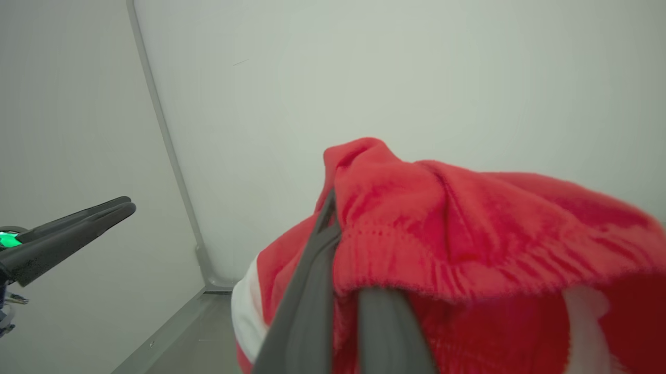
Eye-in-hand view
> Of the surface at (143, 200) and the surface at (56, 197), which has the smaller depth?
the surface at (56, 197)
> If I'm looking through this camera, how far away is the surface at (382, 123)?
29 inches
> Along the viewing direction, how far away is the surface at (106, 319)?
28 inches
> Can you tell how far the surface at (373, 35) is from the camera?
26 inches
